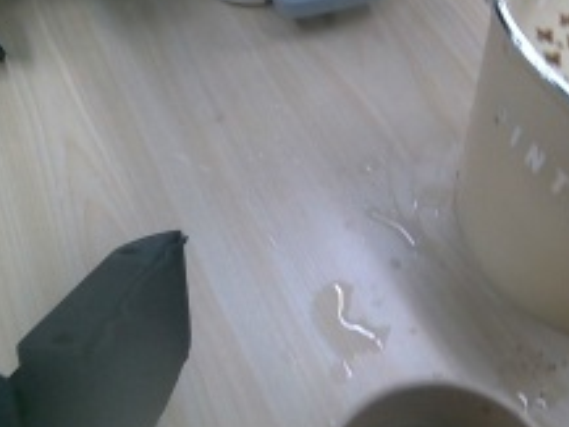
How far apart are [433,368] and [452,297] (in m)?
0.035

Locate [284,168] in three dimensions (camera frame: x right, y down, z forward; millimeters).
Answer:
(1, -23, 303)

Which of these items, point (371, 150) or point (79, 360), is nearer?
point (79, 360)

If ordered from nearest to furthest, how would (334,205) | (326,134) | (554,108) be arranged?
1. (554,108)
2. (334,205)
3. (326,134)

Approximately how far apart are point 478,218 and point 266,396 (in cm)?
12.2

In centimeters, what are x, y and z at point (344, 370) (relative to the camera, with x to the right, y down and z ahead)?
(2.7, 7.0, 24.9)

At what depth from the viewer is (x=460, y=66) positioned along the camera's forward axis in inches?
12.96

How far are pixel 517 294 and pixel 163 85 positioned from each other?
22.4 centimetres

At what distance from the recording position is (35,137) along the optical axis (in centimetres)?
32.5

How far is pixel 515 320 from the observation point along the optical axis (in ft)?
0.831

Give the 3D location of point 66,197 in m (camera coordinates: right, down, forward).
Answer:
(-0.111, -0.008, 0.304)

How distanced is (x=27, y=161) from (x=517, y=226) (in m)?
0.252

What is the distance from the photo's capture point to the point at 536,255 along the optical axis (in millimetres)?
216

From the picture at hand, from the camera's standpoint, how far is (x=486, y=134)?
21.1cm

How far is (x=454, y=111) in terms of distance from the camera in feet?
1.030

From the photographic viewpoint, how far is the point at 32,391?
68 mm

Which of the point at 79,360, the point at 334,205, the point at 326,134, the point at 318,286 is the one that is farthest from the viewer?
the point at 326,134

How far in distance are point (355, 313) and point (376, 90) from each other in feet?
0.439

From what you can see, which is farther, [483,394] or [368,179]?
[368,179]

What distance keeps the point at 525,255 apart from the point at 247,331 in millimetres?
126

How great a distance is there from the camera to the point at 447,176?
0.294 meters

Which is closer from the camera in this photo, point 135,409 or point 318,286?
point 135,409

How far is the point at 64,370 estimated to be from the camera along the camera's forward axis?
0.067 meters
